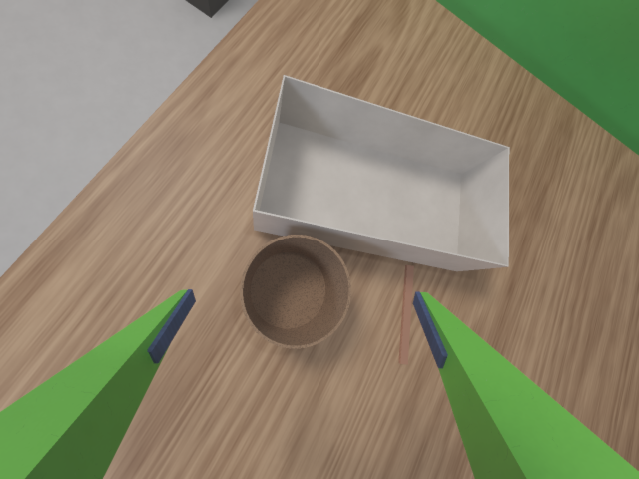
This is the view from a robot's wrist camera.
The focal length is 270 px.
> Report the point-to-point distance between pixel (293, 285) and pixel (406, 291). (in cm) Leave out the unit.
14.6
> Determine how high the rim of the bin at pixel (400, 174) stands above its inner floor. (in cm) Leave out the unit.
7.8
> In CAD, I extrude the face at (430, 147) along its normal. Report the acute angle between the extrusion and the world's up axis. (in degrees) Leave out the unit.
90
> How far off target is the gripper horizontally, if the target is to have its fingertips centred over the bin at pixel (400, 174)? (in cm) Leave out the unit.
17.4
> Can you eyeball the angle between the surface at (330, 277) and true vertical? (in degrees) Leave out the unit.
5
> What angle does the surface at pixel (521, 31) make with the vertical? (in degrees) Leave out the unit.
0
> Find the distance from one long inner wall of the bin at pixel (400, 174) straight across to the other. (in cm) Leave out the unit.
14.5
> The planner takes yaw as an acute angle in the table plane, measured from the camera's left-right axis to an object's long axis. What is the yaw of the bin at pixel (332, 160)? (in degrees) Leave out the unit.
9
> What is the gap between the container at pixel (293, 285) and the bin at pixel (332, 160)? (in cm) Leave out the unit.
1.1
